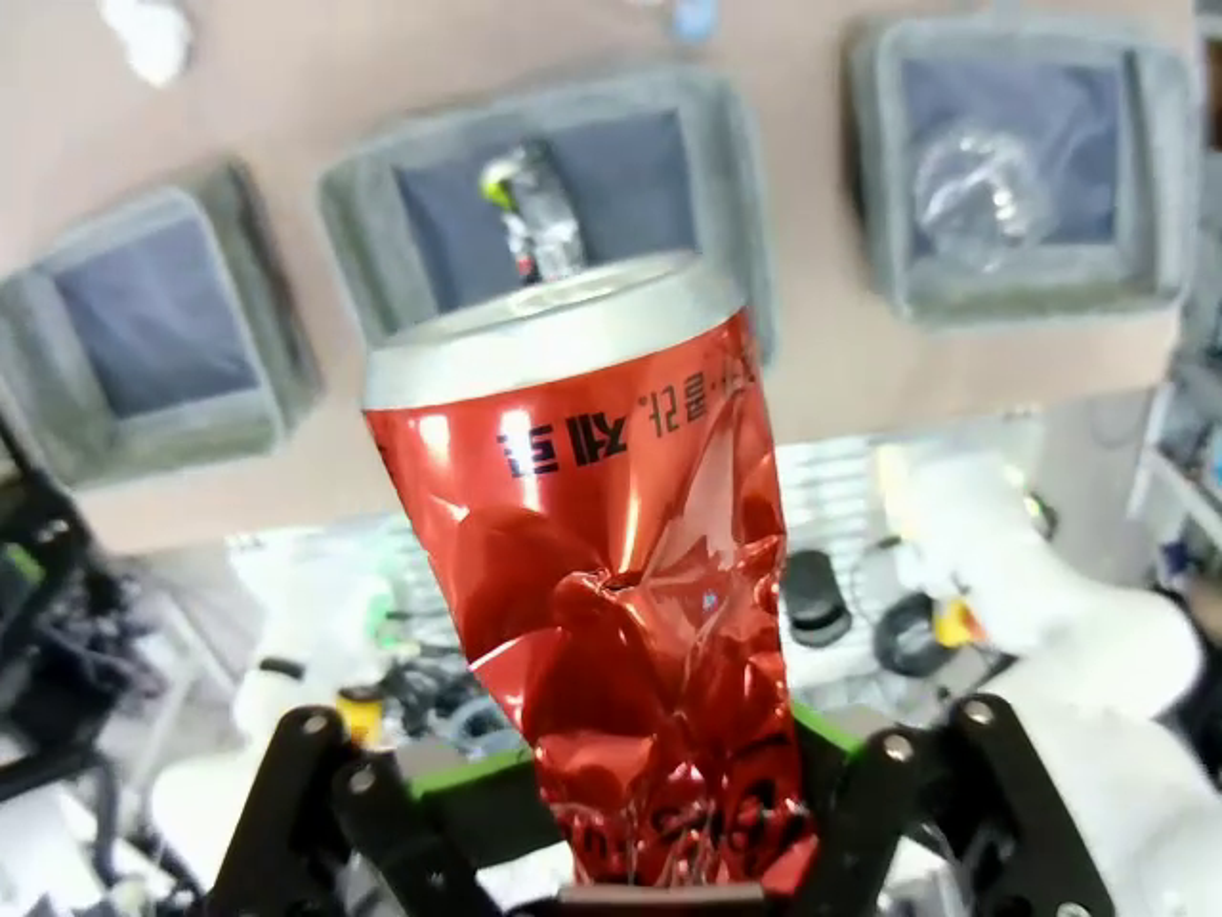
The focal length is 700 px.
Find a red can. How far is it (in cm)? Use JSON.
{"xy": [569, 428], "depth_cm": 8.3}
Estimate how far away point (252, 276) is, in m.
0.461
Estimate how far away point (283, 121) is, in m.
0.439
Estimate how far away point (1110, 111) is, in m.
0.413
